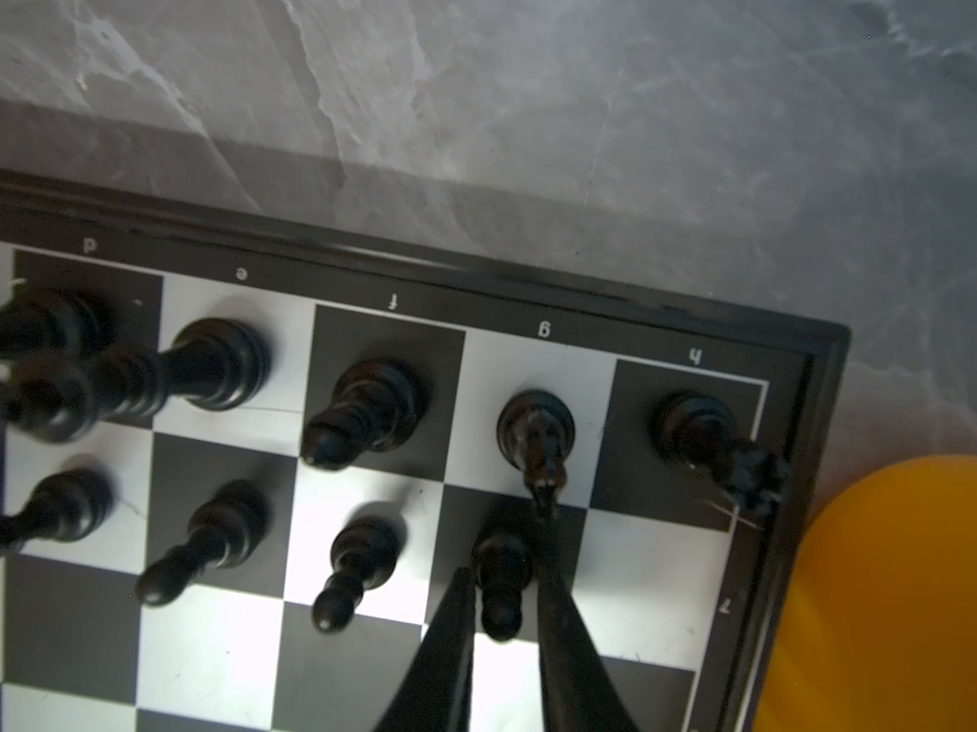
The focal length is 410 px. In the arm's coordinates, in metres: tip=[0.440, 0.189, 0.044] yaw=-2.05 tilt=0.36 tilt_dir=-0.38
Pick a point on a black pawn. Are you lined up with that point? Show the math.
Black pawn: pixel (500, 593)
Going straight down, the gripper lands at: (500, 588)
Offset right in the picture ≈ 0.000 m
Offset up in the picture ≈ 0.006 m
Picture right, in the arm's axes = (cos(yaw), sin(yaw)) = (cos(-2.05), sin(-2.05)) = (-0.461, -0.887)
Picture up, in the arm's axes = (-sin(yaw), cos(yaw)) = (0.887, -0.461)
Move = offset right × picture right + offset up × picture up = 0.000 × (-0.461, -0.887) + 0.006 × (0.887, -0.461) = (0.005, -0.003) m
Goal = tip + move = (0.440, 0.189) + (0.005, -0.003) = (0.445, 0.186) m
Distance to move = √(0.005² + (-0.003)²) = 0.006 m
Lined up (within 0.02 m)? 0.006 < 0.02, so yes
